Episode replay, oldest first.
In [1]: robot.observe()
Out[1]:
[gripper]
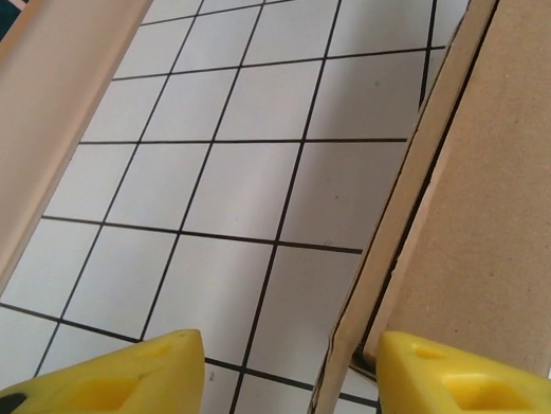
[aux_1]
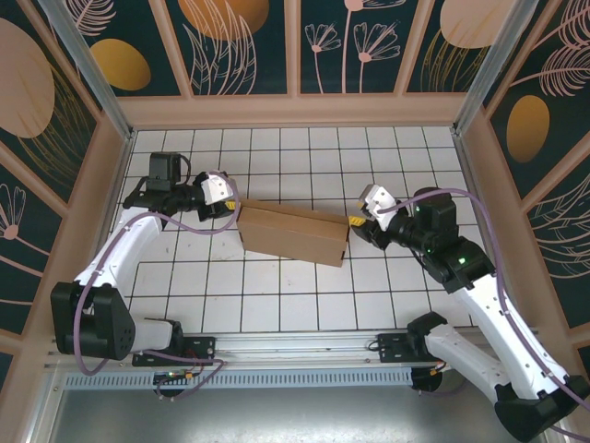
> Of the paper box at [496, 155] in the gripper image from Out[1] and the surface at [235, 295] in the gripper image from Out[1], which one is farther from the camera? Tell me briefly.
The surface at [235, 295] in the gripper image from Out[1], it's more distant.
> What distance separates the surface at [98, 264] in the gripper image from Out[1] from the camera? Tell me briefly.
Depth: 41.0cm.
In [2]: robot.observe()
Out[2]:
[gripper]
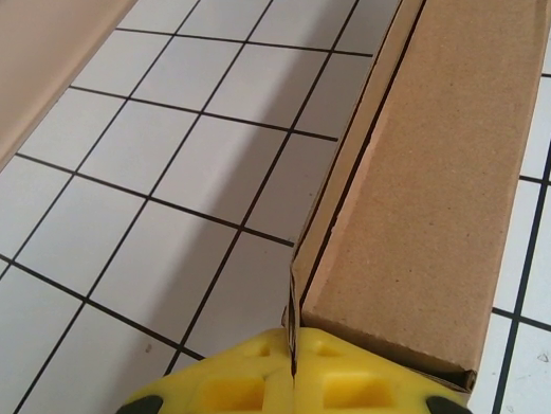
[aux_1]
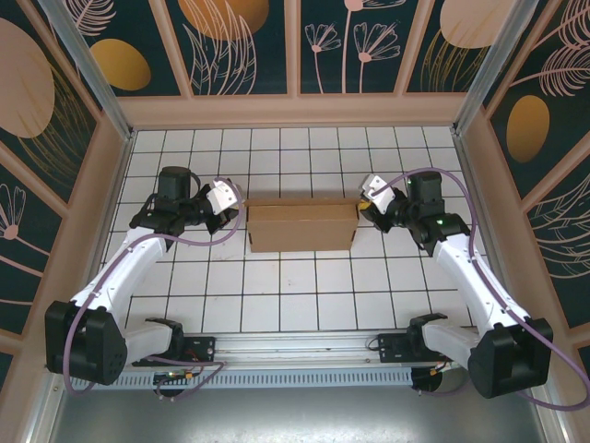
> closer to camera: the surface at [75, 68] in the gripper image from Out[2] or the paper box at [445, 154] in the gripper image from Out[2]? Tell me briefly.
Going with the paper box at [445, 154] in the gripper image from Out[2].
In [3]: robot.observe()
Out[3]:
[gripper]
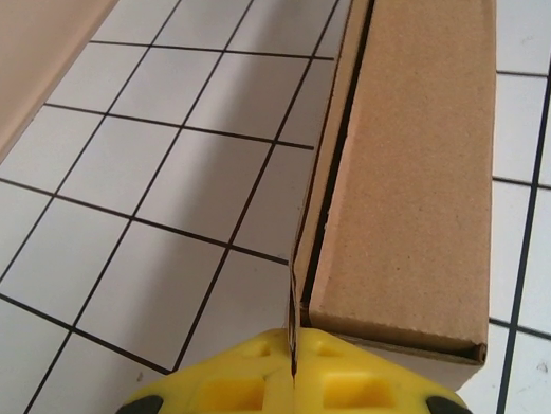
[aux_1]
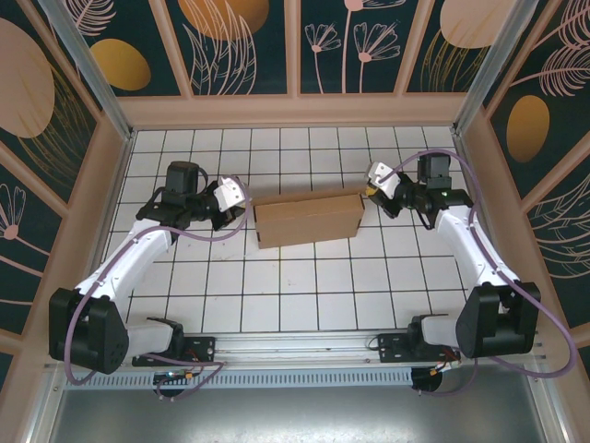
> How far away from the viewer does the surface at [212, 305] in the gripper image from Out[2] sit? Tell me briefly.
It's roughly 31.2cm from the lens.
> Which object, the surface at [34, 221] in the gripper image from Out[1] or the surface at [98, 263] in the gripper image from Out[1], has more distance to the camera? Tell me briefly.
The surface at [34, 221] in the gripper image from Out[1] sits farther back.
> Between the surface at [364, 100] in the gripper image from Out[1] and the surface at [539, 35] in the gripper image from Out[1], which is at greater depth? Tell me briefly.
I'd go with the surface at [364, 100] in the gripper image from Out[1].
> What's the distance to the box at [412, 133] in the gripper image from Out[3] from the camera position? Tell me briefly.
Its depth is about 14.0cm.
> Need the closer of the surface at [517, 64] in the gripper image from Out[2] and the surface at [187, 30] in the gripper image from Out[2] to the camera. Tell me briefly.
It's the surface at [517, 64] in the gripper image from Out[2].
